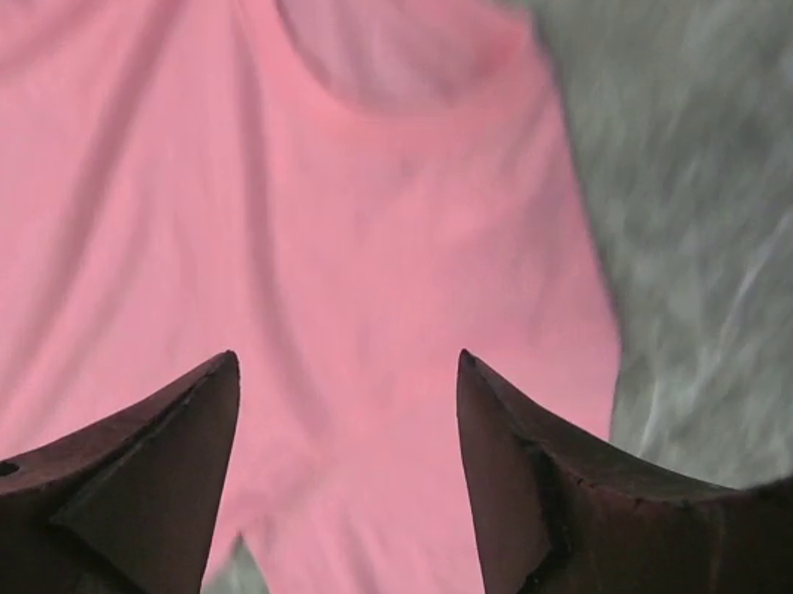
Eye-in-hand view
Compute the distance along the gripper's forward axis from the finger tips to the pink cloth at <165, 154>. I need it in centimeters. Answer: 15.2 cm
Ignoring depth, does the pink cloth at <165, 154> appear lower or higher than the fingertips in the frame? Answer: higher
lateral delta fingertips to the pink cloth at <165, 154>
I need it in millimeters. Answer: left 94 mm
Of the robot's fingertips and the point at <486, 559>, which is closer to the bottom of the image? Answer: the point at <486, 559>
